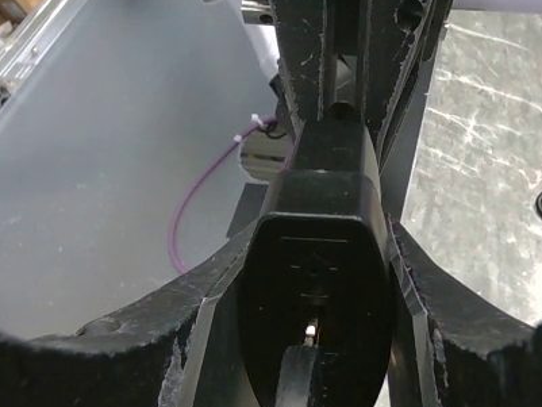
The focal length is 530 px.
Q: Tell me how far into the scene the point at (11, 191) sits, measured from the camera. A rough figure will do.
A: 65 cm
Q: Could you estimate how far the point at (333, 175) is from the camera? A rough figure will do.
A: 10 cm
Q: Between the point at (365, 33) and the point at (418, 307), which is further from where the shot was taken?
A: the point at (365, 33)
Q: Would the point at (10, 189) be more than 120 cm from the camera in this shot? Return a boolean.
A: false
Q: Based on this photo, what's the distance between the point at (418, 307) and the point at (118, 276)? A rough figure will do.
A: 50 cm
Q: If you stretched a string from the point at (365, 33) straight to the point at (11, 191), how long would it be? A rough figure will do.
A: 60 cm
